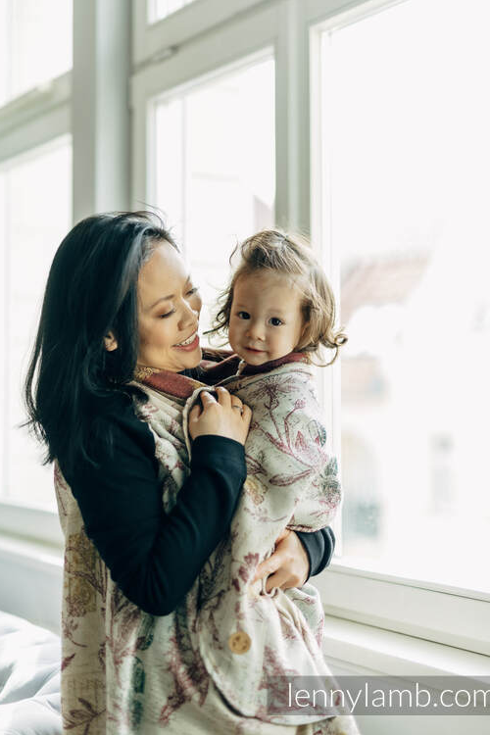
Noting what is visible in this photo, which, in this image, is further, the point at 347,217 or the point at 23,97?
the point at 23,97

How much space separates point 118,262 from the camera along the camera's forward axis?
1028 millimetres

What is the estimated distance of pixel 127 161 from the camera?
2.03 metres

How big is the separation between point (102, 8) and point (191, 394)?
138 centimetres

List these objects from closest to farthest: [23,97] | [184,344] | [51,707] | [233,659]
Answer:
[233,659] → [184,344] → [51,707] → [23,97]

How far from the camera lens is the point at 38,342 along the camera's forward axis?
1096mm

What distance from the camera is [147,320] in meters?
1.08

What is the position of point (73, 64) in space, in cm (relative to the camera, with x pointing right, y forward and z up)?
(-48, 207, 86)

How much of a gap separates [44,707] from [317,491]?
2.31 ft

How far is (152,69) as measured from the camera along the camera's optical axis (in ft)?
6.30

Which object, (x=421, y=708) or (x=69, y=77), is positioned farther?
(x=69, y=77)

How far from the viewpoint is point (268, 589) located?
1.01 m

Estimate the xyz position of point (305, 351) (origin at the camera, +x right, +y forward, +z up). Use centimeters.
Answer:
(9, 114, 3)

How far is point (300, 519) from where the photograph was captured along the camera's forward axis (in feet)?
3.43

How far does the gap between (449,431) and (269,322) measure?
1.55 ft

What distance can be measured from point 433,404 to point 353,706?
0.56 m

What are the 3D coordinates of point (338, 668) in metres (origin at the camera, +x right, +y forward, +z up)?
(0.17, 1.33, -0.54)

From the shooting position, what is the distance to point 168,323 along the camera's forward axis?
109 centimetres

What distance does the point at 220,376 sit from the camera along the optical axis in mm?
1268

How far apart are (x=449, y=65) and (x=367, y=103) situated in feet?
0.64

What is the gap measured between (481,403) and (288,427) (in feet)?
1.50

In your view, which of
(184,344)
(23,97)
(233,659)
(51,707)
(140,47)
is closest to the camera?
(233,659)

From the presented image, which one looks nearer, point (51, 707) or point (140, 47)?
point (51, 707)
